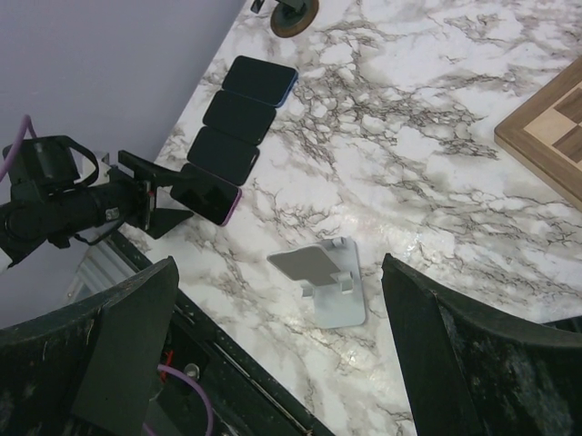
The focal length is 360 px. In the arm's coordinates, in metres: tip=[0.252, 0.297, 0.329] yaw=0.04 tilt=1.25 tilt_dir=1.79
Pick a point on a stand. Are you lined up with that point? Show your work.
Stand: pixel (327, 277)
Spot straight below the gripper: (414, 316)
Error right in the picture ≈ -0.082 m
Error up in the picture ≈ 0.043 m
Picture right, in the arm's axes = (cos(yaw), sin(yaw)) = (cos(0.04), sin(0.04)) = (0.999, 0.040)
Picture up, in the arm's axes = (-sin(yaw), cos(yaw)) = (-0.040, 0.999)
Move = error right * picture right + error up * picture up = -0.082 * (0.999, 0.040) + 0.043 * (-0.040, 0.999) = (-0.084, 0.040) m
Goal = tip + move = (0.252, 0.297) + (-0.084, 0.040) = (0.168, 0.337) m
Distance to move = sqrt((-0.084)^2 + 0.040^2) = 0.093 m
Lined up (within 0.02 m)? 0.093 >= 0.02, so no
